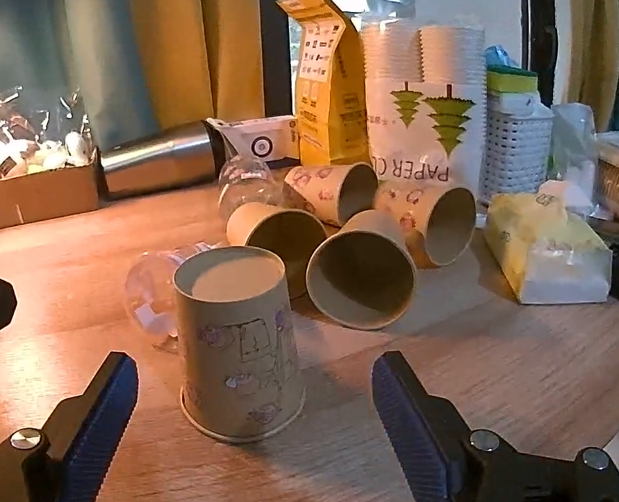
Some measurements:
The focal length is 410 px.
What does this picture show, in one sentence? It shows a robot-style gripper in front of several brown paper cups on a wood-grain surface, with bags and other household items behind them.
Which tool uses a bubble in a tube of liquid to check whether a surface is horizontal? A spirit level
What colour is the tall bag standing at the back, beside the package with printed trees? Yellow-orange
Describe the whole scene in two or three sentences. A two-fingered gripper reaches over a wood-grain surface toward a brown paper cup standing upside down. Behind it, four more paper cups lie on their sides near some clear plastic items. Further back are a tall yellow bag, a package of stacked paper cups, a metal tumbler, a white basket and a soft pack that looks like tissues, with curtains behind.
How far into the scene is the point at column 0, row 42, counting from the camera? Tell me briefly. It's 16.1 inches away.
